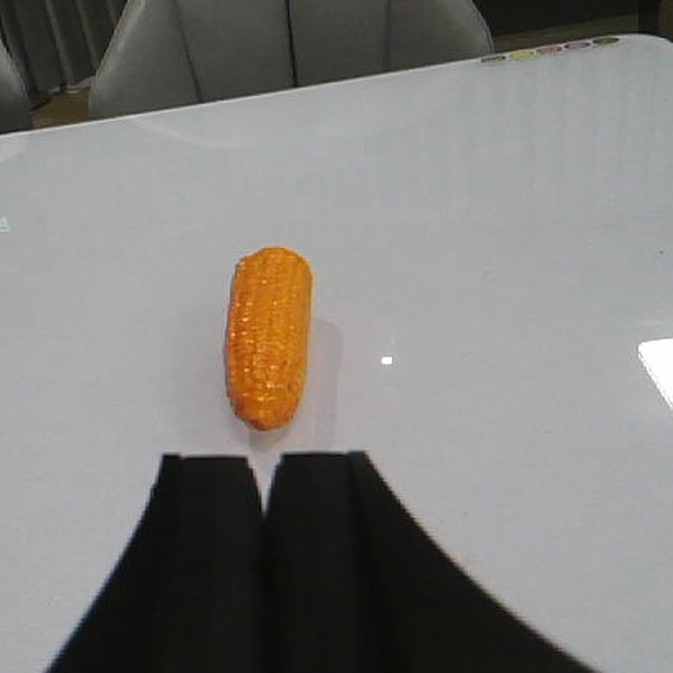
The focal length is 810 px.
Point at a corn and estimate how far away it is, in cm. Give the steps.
Pixel: (267, 334)
Edge pixels: (227, 334), (308, 341)
Size in pixels = sqrt((308 - 227)^2 + (341 - 334)^2) = 81 px
Real size ≈ 4.1 cm
Depth = focal length * real size / size in pixels = 810 * 4.1 / 81 = 41.0 cm
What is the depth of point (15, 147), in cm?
85.8
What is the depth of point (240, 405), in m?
0.38
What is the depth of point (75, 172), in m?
0.76
